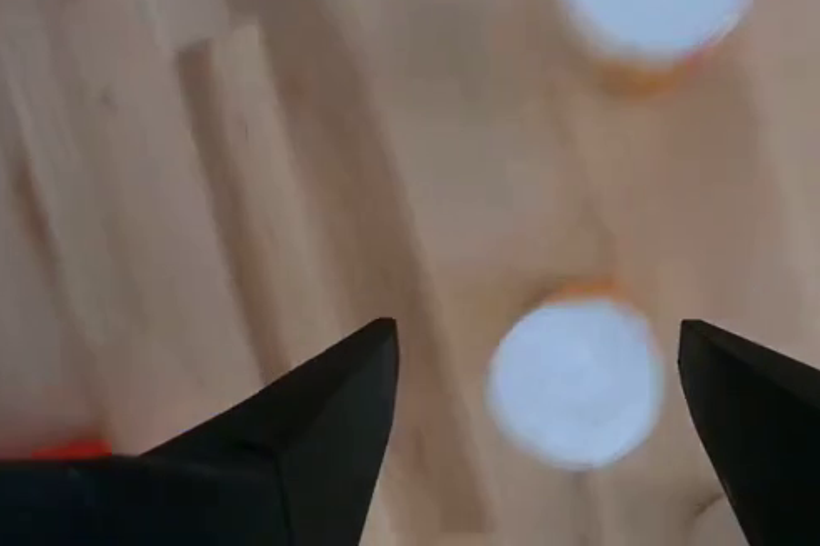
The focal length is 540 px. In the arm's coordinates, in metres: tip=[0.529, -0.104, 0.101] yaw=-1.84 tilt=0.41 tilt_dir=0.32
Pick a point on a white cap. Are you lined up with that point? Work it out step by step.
White cap: at (577, 371)
Where the gripper would land: (562, 316)
Offset right in the image ~ 0.004 m
Offset up in the image ~ -0.014 m
Image right, in the arm's axes = (cos(yaw), sin(yaw)) = (cos(-1.84), sin(-1.84)) = (-0.266, -0.964)
Image up, in the arm's axes = (-sin(yaw), cos(yaw)) = (0.964, -0.266)
Move = offset right * image right + offset up * image up = 0.004 * (-0.266, -0.964) + (-0.014) * (0.964, -0.266) = (-0.015, 0.000) m
Goal = tip + move = (0.529, -0.104) + (-0.015, 0.000) = (0.514, -0.104) m
Length of the move = sqrt((-0.015)**2 + 0.000**2) = 0.015 m
Lined up (within 0.02 m)? 0.015 < 0.02, so yes
